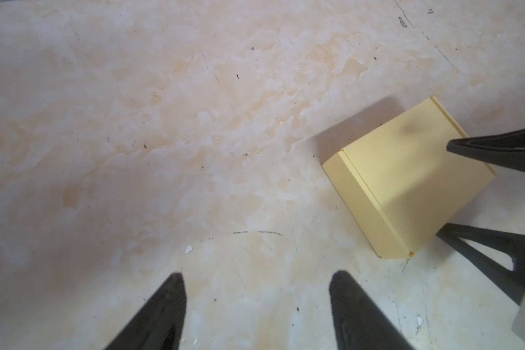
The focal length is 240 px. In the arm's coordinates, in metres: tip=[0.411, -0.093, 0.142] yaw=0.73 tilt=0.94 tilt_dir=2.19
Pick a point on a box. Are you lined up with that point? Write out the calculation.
Box: at (405, 178)
Where the gripper would land if lowered straight down: (233, 284)
Offset right in the image ≈ 0.159 m
Offset up in the image ≈ 0.085 m
Image right, in the arm's axes = (cos(yaw), sin(yaw)) = (cos(0.73), sin(0.73)) = (0.745, 0.667)
Image up, in the arm's axes = (-sin(yaw), cos(yaw)) = (-0.667, 0.745)
Move = offset right × image right + offset up × image up = 0.159 × (0.745, 0.667) + 0.085 × (-0.667, 0.745) = (0.062, 0.169) m
Target = tip + move = (0.411, -0.093) + (0.062, 0.169) = (0.473, 0.076) m
Length of the move = √(0.062² + 0.169²) = 0.180 m
Lined up (within 0.02 m)? 0.180 ≥ 0.02, so no
